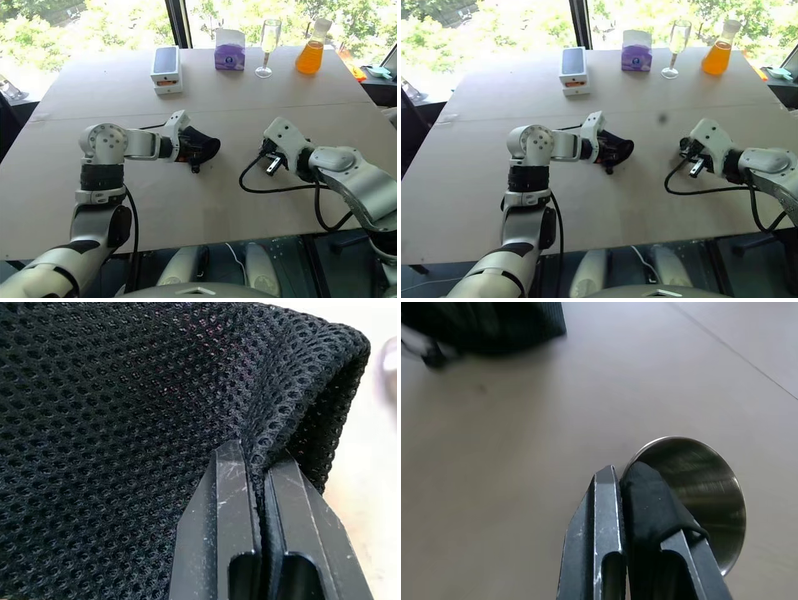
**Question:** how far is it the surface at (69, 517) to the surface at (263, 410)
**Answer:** roughly 5.5 cm

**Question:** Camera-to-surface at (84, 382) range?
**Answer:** roughly 8.8 cm

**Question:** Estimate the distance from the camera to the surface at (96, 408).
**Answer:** roughly 9.0 cm

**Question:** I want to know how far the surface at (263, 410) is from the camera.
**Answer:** roughly 7.8 cm

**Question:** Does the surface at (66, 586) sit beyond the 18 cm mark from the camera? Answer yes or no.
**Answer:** no

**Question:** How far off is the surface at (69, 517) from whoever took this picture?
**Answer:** roughly 8.6 cm

